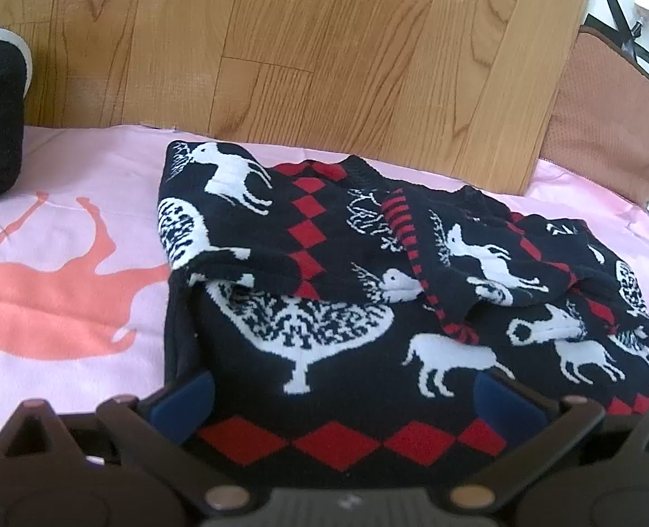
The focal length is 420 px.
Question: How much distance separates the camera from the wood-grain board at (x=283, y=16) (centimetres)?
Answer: 31.6

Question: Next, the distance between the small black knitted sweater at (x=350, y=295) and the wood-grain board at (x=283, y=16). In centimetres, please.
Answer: 26.3

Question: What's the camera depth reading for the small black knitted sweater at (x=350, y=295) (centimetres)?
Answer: 19.7

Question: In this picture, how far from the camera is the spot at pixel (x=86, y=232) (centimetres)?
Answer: 20.1

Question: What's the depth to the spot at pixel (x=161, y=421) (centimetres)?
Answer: 9.6

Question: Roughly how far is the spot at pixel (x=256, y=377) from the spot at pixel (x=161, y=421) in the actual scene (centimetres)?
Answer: 5.7

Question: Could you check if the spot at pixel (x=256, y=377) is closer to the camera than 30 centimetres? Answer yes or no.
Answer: Yes.

